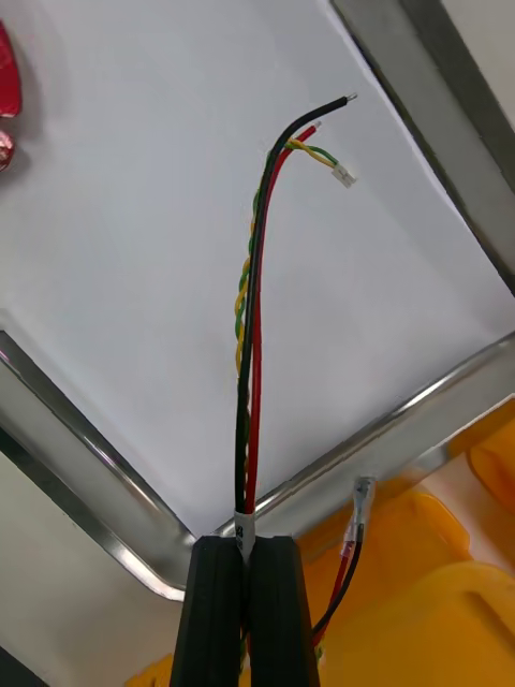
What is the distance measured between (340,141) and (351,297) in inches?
2.84

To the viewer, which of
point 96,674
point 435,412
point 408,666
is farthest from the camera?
point 96,674

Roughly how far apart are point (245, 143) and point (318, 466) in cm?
16.6

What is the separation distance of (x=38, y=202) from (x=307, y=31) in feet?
0.47

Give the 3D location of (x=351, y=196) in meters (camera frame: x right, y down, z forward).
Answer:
(0.048, -0.068, 0.197)

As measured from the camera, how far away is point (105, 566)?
0.828ft

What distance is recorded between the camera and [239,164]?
0.19 meters

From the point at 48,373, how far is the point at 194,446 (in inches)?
3.35

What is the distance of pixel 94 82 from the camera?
0.18 metres

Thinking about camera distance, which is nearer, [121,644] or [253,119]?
[253,119]

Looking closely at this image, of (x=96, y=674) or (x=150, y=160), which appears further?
(x=96, y=674)

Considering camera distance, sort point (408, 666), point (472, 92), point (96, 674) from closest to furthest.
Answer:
point (472, 92)
point (408, 666)
point (96, 674)

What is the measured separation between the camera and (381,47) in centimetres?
17.4

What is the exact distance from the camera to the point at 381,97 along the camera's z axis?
18.6cm

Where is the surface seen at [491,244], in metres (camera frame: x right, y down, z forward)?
(0.115, -0.047, 0.198)

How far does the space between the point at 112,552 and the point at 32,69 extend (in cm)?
22.7

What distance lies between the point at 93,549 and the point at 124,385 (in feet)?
0.35

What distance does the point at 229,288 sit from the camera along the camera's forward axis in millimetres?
208

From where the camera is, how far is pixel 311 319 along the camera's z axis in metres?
0.21

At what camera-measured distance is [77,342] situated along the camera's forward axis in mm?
214

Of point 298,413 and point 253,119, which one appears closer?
point 253,119

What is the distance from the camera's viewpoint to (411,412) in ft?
0.72

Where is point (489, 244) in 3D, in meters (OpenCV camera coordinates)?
(0.114, -0.047, 0.198)
